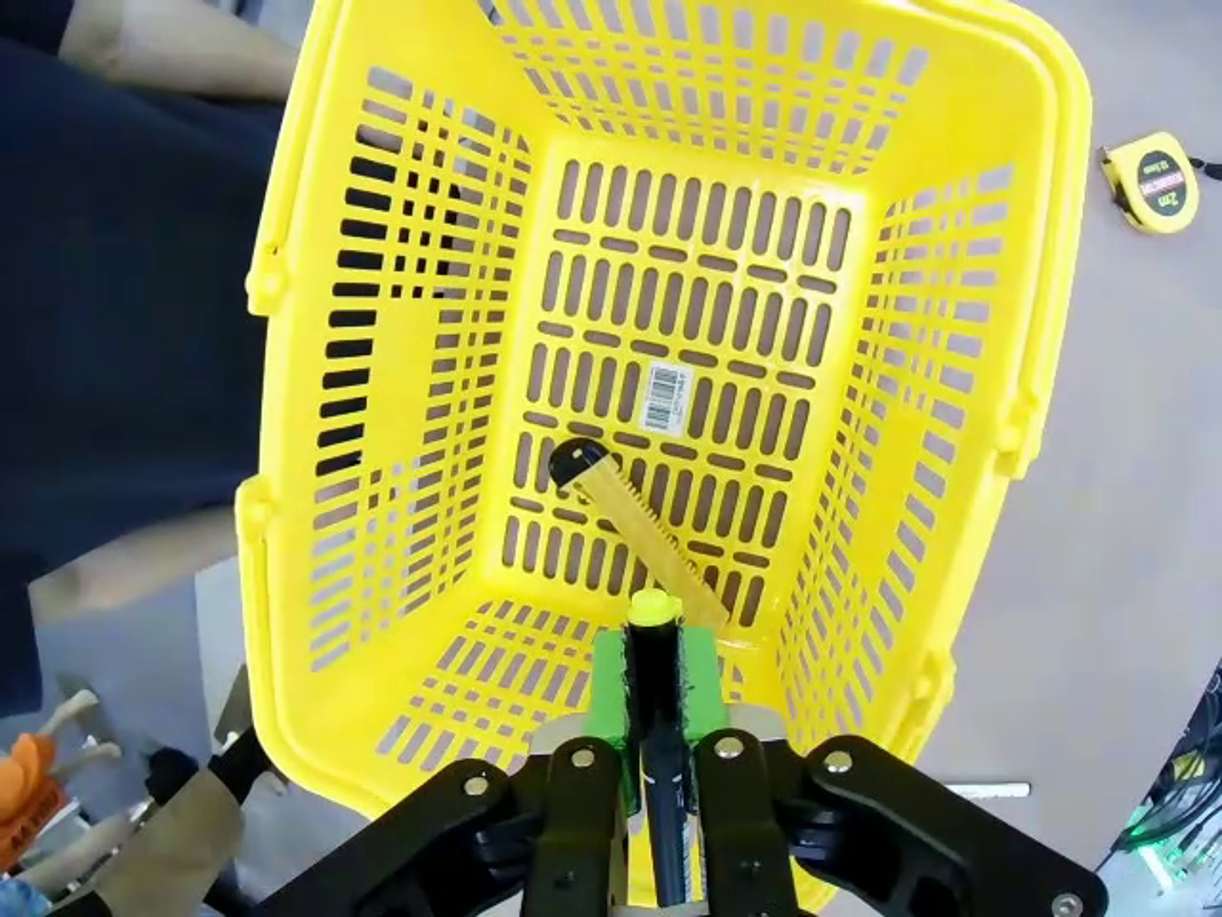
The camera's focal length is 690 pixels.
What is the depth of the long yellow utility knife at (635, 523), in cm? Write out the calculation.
Real size ≈ 14.5 cm
Opposite edges: (559, 444), (727, 617)
Size in pixels = √((727 - 559)² + (617 - 444)²) = 241 px
Depth = focal length × real size / size in pixels = 690 × 14.5 / 241 = 41.5 cm
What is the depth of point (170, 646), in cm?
177.0
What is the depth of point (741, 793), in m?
0.094
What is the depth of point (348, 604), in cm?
31.0
